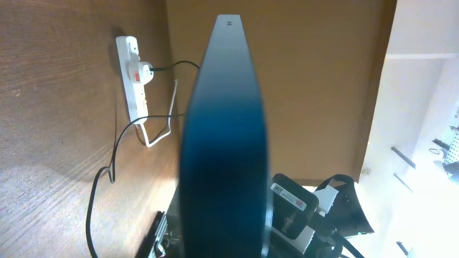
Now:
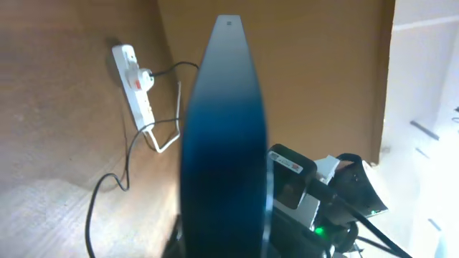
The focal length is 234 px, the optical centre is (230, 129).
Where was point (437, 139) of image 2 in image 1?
[414, 167]
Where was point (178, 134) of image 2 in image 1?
[169, 131]
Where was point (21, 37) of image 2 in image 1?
[30, 14]
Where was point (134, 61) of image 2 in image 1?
[136, 54]
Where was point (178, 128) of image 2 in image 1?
[170, 125]
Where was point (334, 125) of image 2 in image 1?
[321, 142]
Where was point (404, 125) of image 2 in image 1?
[386, 150]
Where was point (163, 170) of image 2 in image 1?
[149, 165]
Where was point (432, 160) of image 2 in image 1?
[408, 187]
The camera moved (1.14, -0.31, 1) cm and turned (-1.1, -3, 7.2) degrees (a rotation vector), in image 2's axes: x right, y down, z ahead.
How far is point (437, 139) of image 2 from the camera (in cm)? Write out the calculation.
In image 1: (414, 167)
Lens distortion: small
Without the rotation = (414, 167) rotated by (1.1, 3, -7.2) degrees = (438, 139)
Parallax in x = 438 - 437 = 1 px, too small to triangulate
Estimated depth ≈ 233.7 cm
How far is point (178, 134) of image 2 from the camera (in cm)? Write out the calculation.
In image 1: (169, 131)
Lens distortion: small
Without the rotation = (169, 131) rotated by (1.1, 3, -7.2) degrees = (182, 133)
Parallax in x = 182 - 178 = 4 px, too small to triangulate
Estimated depth ≈ 86.3 cm
